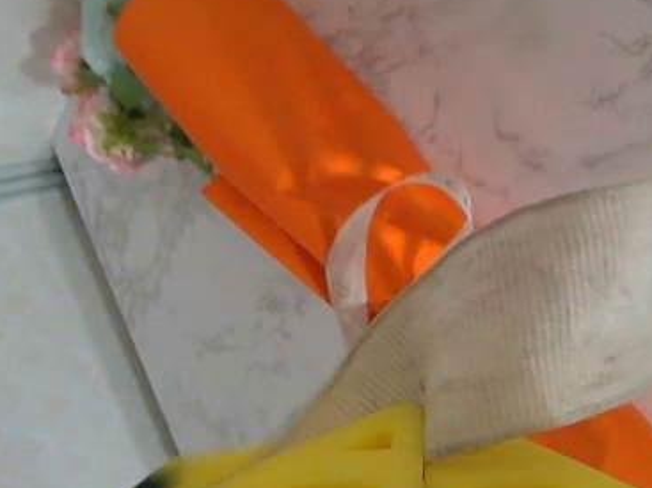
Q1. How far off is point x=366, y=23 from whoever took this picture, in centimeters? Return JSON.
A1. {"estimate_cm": 41.2}

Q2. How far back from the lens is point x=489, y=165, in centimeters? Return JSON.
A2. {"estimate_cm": 36.7}

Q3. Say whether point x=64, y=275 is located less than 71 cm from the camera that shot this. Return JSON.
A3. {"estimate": false}

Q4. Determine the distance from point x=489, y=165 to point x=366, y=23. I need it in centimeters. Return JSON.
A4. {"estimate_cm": 11.9}

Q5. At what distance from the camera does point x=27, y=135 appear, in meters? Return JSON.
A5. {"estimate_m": 0.857}

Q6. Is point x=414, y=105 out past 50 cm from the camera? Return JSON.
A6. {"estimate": false}

